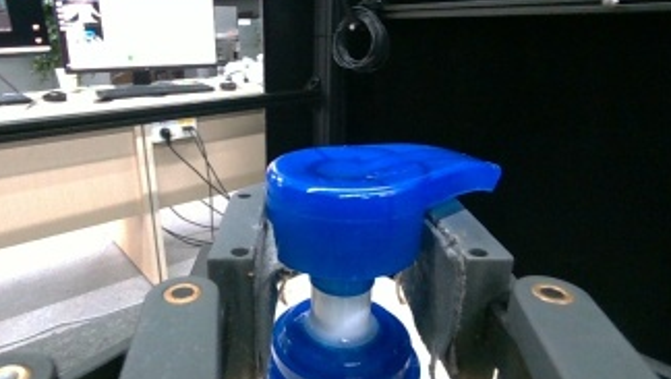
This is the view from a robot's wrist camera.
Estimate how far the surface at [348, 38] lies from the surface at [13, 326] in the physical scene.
154 cm

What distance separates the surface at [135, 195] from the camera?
165 cm

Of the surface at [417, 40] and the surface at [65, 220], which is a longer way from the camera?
the surface at [65, 220]

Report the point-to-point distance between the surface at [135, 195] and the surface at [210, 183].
29 cm

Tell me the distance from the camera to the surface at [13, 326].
152 cm

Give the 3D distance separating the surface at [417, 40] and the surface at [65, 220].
131 cm

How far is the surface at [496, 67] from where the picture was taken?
114 cm

